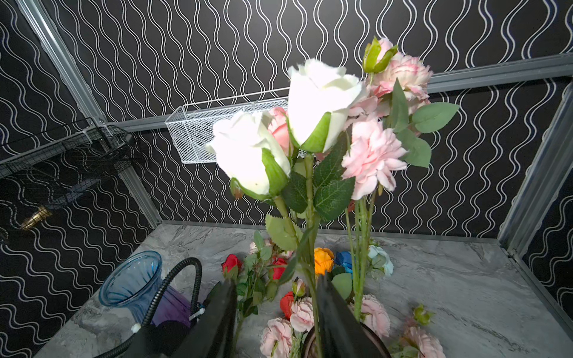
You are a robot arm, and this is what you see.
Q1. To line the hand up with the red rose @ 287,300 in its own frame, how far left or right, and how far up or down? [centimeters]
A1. Move 2.8cm to the right and 33.9cm down.

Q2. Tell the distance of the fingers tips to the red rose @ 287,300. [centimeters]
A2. That's about 40.1cm.

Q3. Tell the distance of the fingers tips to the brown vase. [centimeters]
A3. That's about 20.1cm.

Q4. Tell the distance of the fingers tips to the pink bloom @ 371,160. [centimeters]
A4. That's about 11.4cm.

